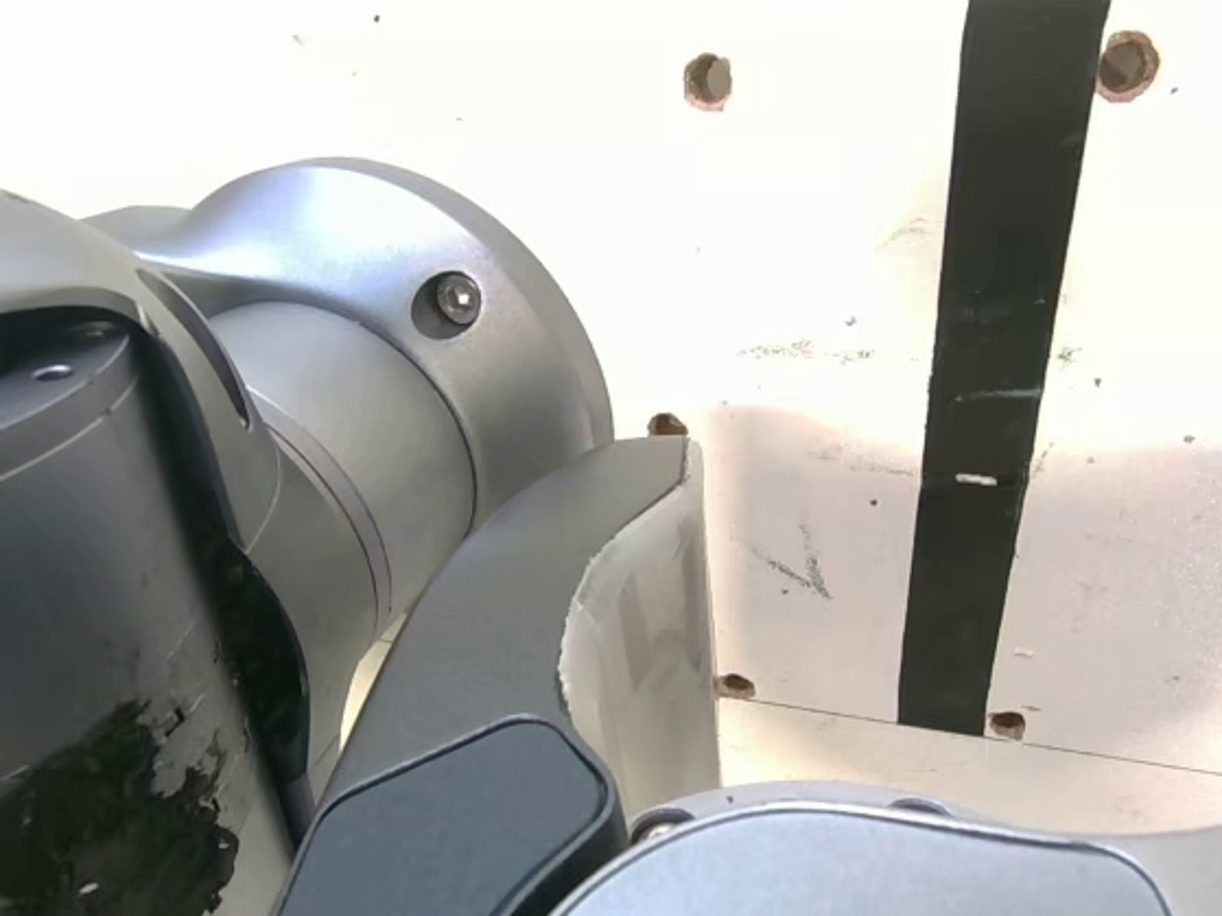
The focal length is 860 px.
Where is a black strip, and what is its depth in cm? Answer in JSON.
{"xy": [1028, 49], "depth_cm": 12.8}
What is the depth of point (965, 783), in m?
0.21
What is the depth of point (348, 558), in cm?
13.5
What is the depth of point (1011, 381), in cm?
15.6
